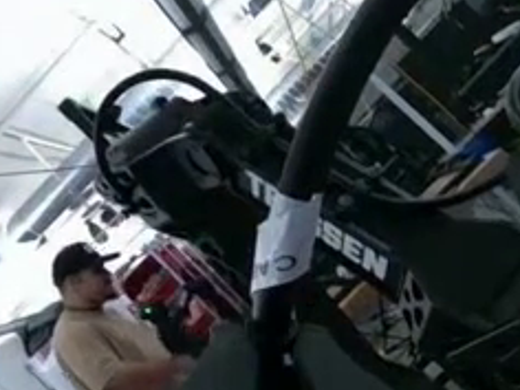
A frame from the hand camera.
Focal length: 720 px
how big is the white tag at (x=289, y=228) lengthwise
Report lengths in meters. ~0.012 m
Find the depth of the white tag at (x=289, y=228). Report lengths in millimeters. ~99 mm
